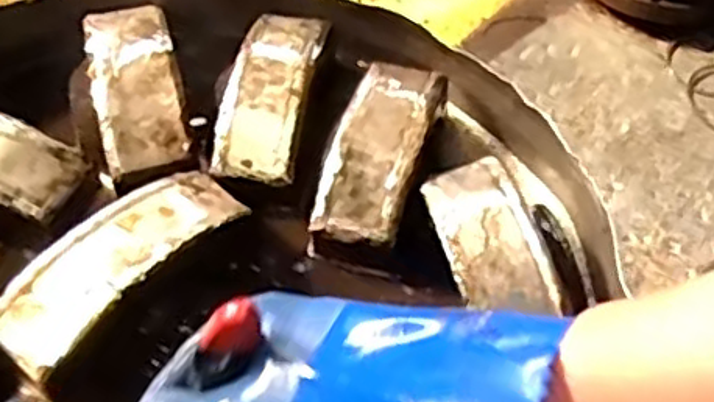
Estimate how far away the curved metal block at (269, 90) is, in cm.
65.0
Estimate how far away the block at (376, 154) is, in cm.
62.6
